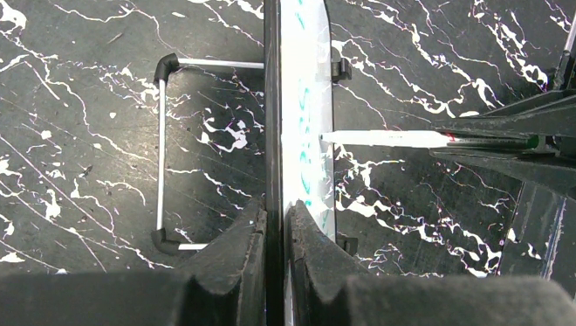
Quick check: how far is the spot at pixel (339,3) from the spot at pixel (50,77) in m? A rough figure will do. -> 0.27 m.
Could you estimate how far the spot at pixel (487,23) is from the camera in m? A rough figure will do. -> 0.44 m.
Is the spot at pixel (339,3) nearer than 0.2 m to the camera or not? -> No.
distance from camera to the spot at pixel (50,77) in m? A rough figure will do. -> 0.28 m.
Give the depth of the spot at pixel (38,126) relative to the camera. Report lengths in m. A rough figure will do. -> 0.28 m.
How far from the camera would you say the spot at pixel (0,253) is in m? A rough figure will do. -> 0.26 m.
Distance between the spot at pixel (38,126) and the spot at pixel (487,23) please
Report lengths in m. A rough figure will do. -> 0.47 m.
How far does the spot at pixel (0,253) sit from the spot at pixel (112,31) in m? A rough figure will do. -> 0.18 m.
